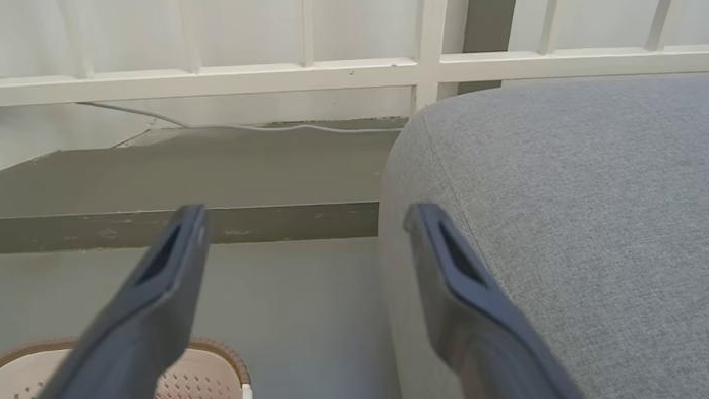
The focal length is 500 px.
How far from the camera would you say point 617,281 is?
0.301m

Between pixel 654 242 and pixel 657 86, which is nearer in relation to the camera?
pixel 654 242

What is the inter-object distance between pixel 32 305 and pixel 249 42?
0.660m

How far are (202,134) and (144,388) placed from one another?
102.5 cm

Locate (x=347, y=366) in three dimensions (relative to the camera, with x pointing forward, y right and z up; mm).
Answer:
(646, -11, -212)

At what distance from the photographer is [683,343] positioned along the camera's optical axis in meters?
0.263

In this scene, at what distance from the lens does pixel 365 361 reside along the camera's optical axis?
653 millimetres

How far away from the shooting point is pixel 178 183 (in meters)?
0.870

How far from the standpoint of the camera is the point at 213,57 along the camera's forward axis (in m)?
1.047

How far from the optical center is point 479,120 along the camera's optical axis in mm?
485

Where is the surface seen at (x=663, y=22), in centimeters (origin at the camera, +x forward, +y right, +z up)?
(87.5, 51.1, 29.4)

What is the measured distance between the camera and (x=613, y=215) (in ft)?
1.130

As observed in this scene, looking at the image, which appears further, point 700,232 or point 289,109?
point 289,109

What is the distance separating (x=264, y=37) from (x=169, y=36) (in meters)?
0.203

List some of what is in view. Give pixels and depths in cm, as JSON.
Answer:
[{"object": "rounded grey fabric cushion", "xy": [707, 241], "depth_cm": 31.6}]

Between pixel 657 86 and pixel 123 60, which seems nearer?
pixel 657 86

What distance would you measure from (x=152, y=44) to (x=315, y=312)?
2.255 feet

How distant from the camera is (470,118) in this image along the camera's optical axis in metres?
0.493
